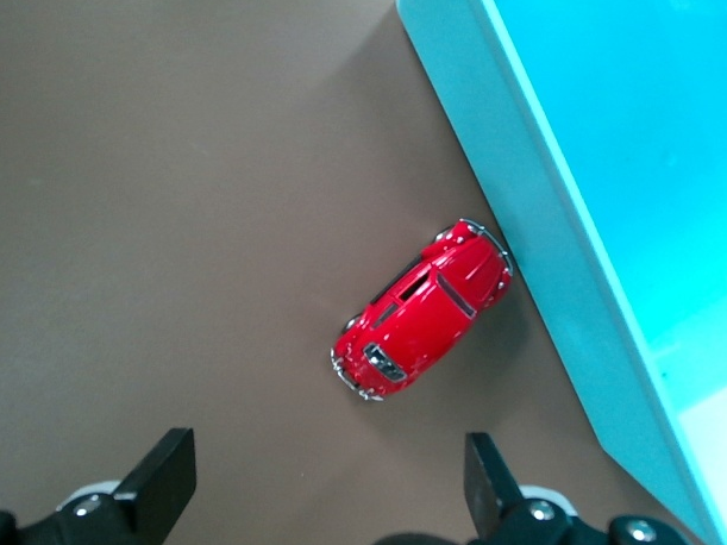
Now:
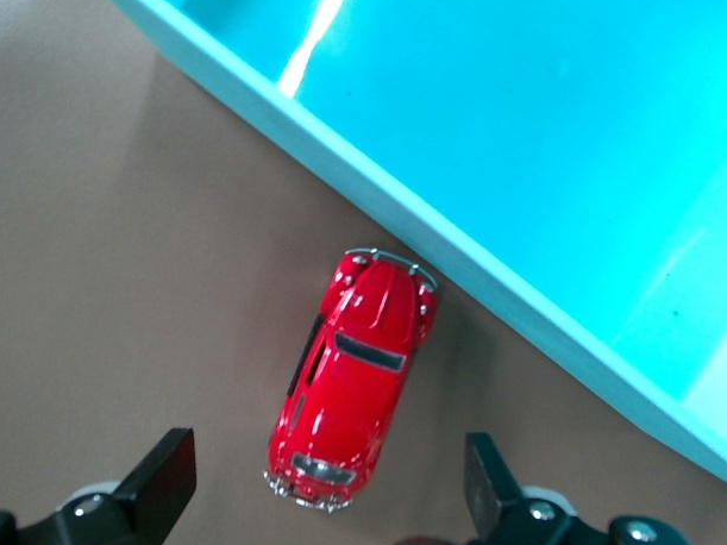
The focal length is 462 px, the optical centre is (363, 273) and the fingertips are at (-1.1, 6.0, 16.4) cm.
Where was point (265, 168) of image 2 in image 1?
[429, 129]
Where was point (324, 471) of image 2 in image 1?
[384, 366]
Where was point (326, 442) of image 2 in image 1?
[397, 345]
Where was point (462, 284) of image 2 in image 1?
[530, 280]
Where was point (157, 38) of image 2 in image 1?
[419, 2]
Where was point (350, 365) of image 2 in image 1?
[441, 298]
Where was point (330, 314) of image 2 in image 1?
[431, 258]
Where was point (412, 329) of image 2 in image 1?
[488, 294]
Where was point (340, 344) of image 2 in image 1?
[439, 281]
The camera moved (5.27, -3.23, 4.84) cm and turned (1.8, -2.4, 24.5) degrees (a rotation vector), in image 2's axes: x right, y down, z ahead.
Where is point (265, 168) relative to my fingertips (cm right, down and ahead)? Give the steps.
In image 1: (429, 129)
Lens distortion: small
Corrected for the turn = (429, 129) rotated by (-1.8, 2.4, -24.5) degrees = (385, 126)
Disparity in x = 385 − 265 = 120 px
Pixels from centre = 385 − 363 = 22 px
Depth = (focal length × move right − pixels from centre × move ahead) ÷ disparity = (462 × 5.27 − 22 × 4.84) ÷ 120 = (2434.74 − 106.48) ÷ 120 = 2328.26 ÷ 120 = 19.4 cm
Right of the camera = (x − centre x) × depth ÷ focal length = (265 − 363) × 19.4 ÷ 462 = -4.1 cm
Down from the camera = (y − centre y) × depth ÷ focal length = (168 − 273) × 19.4 ÷ 462 = -4.4 cm
From the fingertips = (right, down, depth) − fingertips = (-4.1, -4.4, 19.4) − (-1.1, 6.0, 16.4) = (-3.0, -10.4, 3.0) cm
Between the fingers? no
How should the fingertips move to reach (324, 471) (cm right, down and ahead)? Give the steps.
In image 1: (384, 366)
Lens distortion: small
Corrected for the turn = (384, 366) rotated by (-1.8, 2.4, -24.5) degrees = (443, 360)
Disparity in x = 443 − 324 = 119 px
Pixels from centre = 443 − 363 = 80 px
Depth = (focal length × move right − pixels from centre × move ahead) ÷ disparity = (462 × 5.27 − 80 × 4.84) ÷ 119 = (2434.74 − 387.2) ÷ 119 = 2047.54 ÷ 119 = 17.2 cm
Right of the camera = (x − centre x) × depth ÷ focal length = (324 − 363) × 17.2 ÷ 462 = -1.5 cm
Down from the camera = (y − centre y) × depth ÷ focal length = (471 − 273) × 17.2 ÷ 462 = 7.4 cm
From the fingertips = (right, down, depth) − fingertips = (-1.5, 7.4, 17.2) − (-1.1, 6.0, 16.4) = (-0.4, 1.4, 0.8) cm
Between the fingers? maybe
